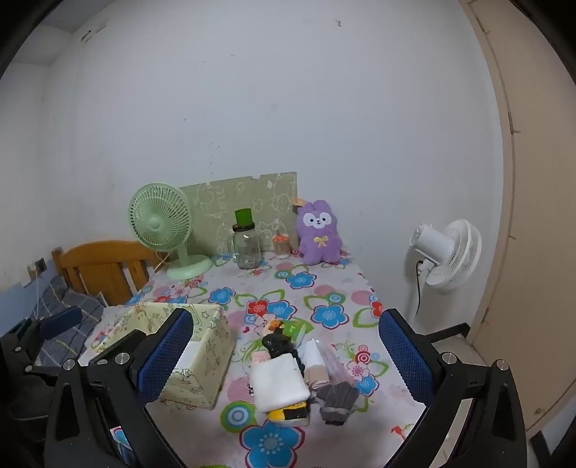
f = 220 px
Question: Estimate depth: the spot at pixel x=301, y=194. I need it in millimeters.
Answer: The depth is 772 millimeters.

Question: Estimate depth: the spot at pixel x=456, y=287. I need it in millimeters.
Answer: The depth is 575 millimeters.

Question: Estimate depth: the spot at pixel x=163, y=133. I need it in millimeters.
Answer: The depth is 676 millimeters.

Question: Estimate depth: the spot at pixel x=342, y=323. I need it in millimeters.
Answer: The depth is 423 millimeters.

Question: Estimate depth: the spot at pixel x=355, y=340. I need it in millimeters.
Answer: The depth is 373 millimeters.

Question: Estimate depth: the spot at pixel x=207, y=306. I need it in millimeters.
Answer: The depth is 360 millimeters.

